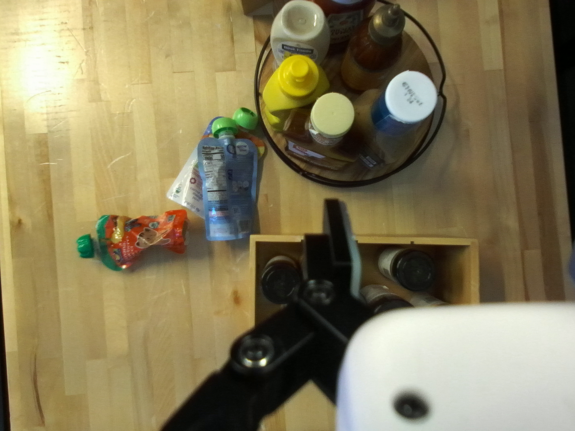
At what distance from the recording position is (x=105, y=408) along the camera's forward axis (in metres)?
0.554

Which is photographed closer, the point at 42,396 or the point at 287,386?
the point at 287,386

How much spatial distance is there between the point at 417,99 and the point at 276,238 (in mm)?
239

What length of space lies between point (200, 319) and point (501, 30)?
567mm

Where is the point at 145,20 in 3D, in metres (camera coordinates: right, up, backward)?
(-0.190, 0.261, -0.558)

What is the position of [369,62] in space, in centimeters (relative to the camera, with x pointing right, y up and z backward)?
(8.6, 16.2, -43.7)

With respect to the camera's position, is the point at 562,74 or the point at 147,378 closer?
the point at 147,378

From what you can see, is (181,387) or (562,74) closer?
(181,387)

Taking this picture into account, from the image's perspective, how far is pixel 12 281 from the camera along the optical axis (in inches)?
21.74

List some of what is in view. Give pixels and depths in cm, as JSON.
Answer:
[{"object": "white pouch", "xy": [188, 183], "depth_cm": 53.4}, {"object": "red pouch", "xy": [149, 235], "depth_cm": 51.6}, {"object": "blue pouch", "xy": [228, 187], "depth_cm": 53.1}]

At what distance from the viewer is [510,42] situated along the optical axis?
567mm

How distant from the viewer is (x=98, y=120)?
1.824 feet

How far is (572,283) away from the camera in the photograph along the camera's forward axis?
22.31 inches

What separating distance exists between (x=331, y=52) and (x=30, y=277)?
485 millimetres

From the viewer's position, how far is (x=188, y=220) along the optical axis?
0.555 m

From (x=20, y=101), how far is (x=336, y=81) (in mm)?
415

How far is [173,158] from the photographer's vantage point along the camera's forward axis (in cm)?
55.7

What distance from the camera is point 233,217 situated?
532 millimetres
